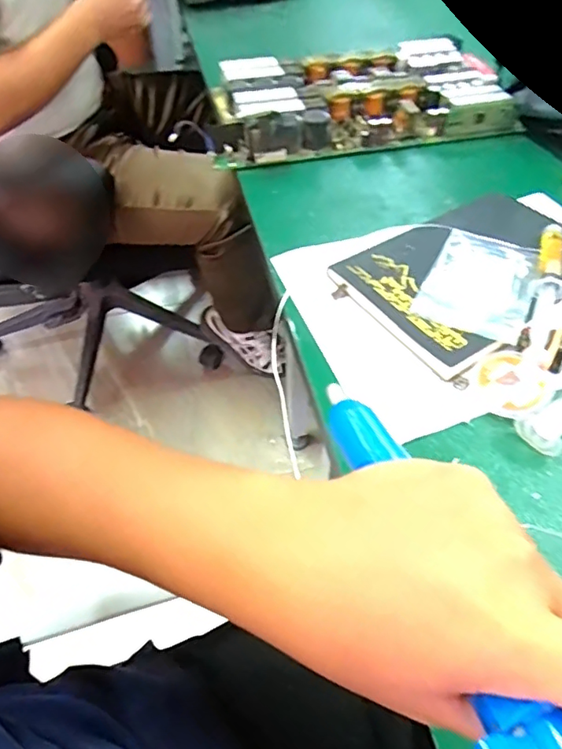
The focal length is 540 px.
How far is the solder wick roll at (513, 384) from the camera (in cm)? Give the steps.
Edges: (489, 411), (549, 372)
Real size ~ 4.9 cm
Size in the image = sqrt((549 - 489)**2 + (411 - 372)**2) = 72 px
Depth = focal length * real size / size in the image = 540 * 4.9 / 72 = 36.8 cm
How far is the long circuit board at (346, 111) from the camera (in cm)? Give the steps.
Edges: (208, 129), (505, 91)
Real size ~ 35.7 cm
Size in the image = sqrt((505 - 208)**2 + (129 - 91)**2) = 299 px
Depth = focal length * real size / size in the image = 540 * 35.7 / 299 = 64.5 cm
